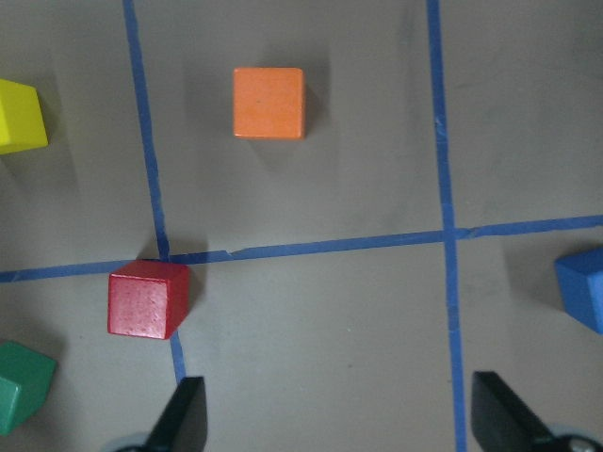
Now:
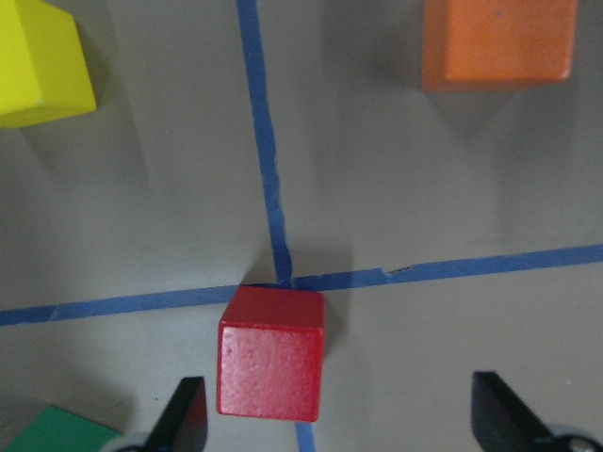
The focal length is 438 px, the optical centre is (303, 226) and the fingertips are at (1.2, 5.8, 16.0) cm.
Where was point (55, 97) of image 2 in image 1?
[20, 138]
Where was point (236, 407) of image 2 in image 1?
[119, 328]
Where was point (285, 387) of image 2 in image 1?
[149, 316]
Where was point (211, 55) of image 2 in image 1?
[118, 113]
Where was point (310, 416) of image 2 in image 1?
[165, 334]
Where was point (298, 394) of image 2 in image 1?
[157, 320]
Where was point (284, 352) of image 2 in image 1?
[148, 294]
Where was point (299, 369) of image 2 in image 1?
[158, 304]
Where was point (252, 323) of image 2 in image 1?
[128, 275]
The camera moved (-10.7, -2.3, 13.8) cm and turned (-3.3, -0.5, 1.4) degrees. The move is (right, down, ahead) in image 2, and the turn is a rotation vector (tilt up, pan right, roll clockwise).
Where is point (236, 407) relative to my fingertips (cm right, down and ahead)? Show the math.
In image 1: (119, 328)
Lens distortion: small
With the camera's turn undone = (119, 328) rotated by (3.3, 0.5, -1.4) degrees = (128, 306)
Parallax in x = 128 − 236 = -108 px
Pixels from centre = 128 − 303 = -175 px
Depth = (focal length × move right − pixels from centre × move ahead) / parallax = (438 × (-10.7) − (-175) × 13.8) / (-108) = (-4686.6 − (-2415)) / (-108) = -2271.6 / (-108) = 21.0 cm
Right of the camera = (x − centre x) × depth / focal length = (236 − 303) × 21.0 / 438 = -3.2 cm
Down from the camera = (y − centre y) × depth / focal length = (407 − 226) × 21.0 / 438 = 8.7 cm
Offset = (right, down, depth) − fingertips = (-3.2, 8.7, 21.0) − (1.2, 5.8, 16.0) = (-4.4, 2.9, 5.0) cm
Would closing now pinch that exact spot? no
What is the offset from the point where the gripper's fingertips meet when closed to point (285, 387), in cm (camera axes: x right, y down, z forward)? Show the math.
In image 1: (149, 316)
Lens distortion: small
With the camera's turn undone = (149, 316) rotated by (3.3, 0.5, -1.4) degrees = (157, 293)
Parallax in x = 157 − 285 = -128 px
Pixels from centre = 157 − 303 = -146 px
Depth = (focal length × move right − pixels from centre × move ahead) / parallax = (438 × (-10.7) − (-146) × 13.8) / (-128) = (-4686.6 − (-2014.8)) / (-128) = -2671.8 / (-128) = 20.9 cm
Right of the camera = (x − centre x) × depth / focal length = (285 − 303) × 20.9 / 438 = -0.9 cm
Down from the camera = (y − centre y) × depth / focal length = (387 − 226) × 20.9 / 438 = 7.7 cm
Offset = (right, down, depth) − fingertips = (-0.9, 7.7, 20.9) − (1.2, 5.8, 16.0) = (-2.1, 1.9, 4.9) cm
Would closing now pinch that exact spot? no
